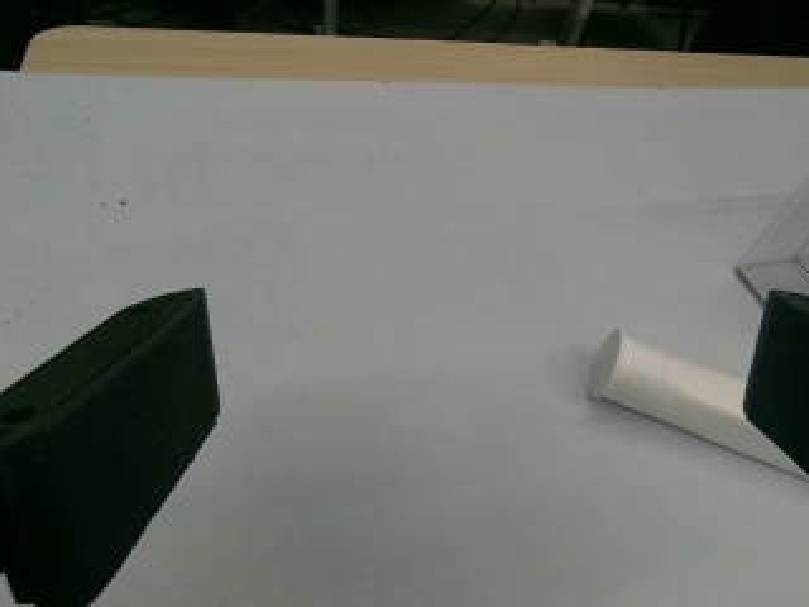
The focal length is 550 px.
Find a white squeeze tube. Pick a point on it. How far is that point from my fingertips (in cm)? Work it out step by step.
Where the fingertips would meet: pixel (491, 340), depth ~ 11.4 cm
White squeeze tube: pixel (648, 380), depth ~ 19.4 cm
Forward = object depth - fingertip depth = 19.4 - 11.4 = 8.0 cm
Right of the fingertips ~ 6.2 cm
Down from the fingertips ~ 2.0 cm
Straight-line distance = sqrt(forward**2 + right**2 + down**2) = sqrt(8.0**2 + 6.2**2 + 2.0**2) = 10.3 cm
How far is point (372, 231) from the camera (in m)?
0.25
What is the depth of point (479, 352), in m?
0.21
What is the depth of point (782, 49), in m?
1.18
